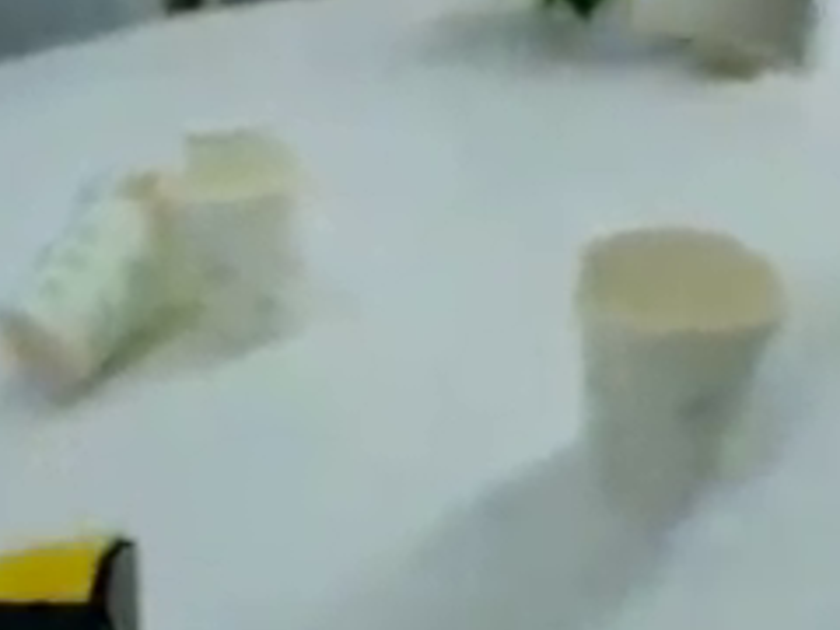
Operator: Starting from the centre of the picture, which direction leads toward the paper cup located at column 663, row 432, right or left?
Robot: Right
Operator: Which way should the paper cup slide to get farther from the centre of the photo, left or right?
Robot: Right
